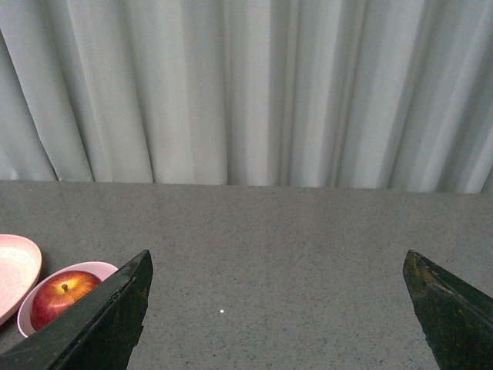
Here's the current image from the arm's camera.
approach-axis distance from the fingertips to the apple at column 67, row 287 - 18cm
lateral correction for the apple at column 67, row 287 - left
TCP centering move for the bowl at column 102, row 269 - left: 21cm and down: 24cm
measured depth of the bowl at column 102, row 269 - 43cm
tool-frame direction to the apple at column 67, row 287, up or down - down
